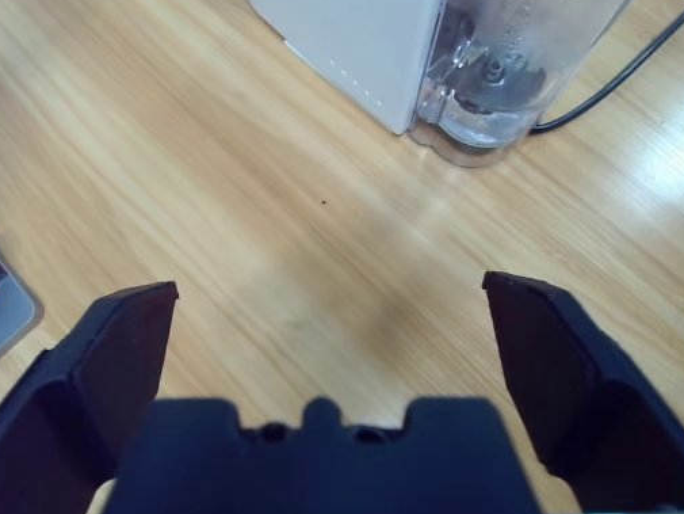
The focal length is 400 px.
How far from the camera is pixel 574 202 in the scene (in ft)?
0.976

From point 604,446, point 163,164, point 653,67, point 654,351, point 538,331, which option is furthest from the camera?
point 653,67

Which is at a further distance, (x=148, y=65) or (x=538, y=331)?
(x=148, y=65)

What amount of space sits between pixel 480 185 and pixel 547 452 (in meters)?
0.242

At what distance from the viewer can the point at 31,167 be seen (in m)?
0.305

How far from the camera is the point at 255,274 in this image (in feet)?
0.913

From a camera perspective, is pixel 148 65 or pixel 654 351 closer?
pixel 654 351

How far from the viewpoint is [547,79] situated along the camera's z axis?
9.11 inches

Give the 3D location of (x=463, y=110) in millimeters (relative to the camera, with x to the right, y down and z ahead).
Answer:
(74, -89, 263)

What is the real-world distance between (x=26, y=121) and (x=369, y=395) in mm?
340

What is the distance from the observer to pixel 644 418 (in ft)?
0.221

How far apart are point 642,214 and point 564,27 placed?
0.164 meters

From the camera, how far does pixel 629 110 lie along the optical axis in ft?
1.057

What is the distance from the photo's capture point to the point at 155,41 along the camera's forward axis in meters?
0.343

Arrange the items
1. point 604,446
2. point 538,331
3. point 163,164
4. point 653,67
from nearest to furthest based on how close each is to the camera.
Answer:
point 604,446 → point 538,331 → point 163,164 → point 653,67

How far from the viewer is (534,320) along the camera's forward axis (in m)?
0.097

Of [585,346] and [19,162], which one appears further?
[19,162]

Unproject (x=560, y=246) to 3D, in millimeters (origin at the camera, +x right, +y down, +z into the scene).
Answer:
(149, -7, 287)

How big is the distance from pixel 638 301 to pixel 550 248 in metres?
0.065

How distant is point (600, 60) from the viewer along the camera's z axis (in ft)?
1.104

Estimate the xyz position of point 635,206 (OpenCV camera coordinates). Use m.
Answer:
(0.205, -0.034, 0.297)

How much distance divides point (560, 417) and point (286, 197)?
24.4 centimetres

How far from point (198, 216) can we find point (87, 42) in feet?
0.624
